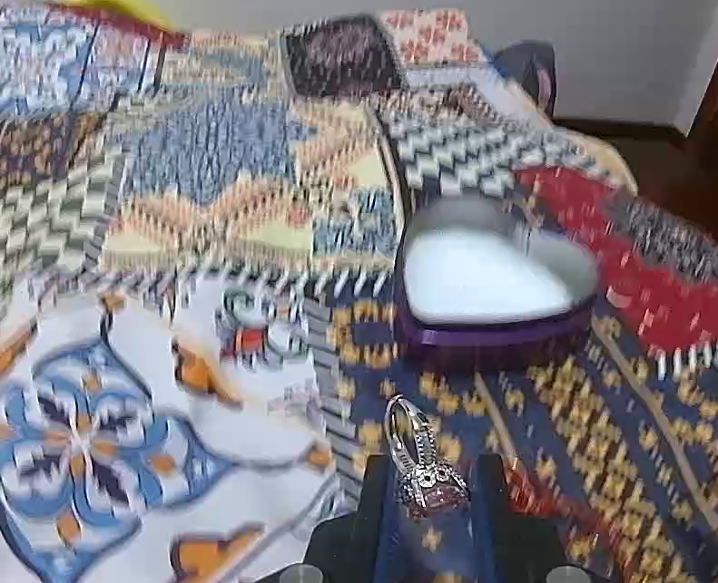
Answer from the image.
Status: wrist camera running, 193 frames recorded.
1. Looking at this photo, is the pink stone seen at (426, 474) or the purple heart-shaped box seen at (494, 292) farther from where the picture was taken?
purple heart-shaped box
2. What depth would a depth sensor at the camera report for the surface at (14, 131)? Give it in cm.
44.9
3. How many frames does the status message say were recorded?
193 frames
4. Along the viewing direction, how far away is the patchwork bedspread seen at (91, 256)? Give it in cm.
26.6
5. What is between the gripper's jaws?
A silver-coloured ring
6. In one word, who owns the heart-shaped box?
Unknown
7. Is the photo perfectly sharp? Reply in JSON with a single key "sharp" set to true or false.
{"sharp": false}
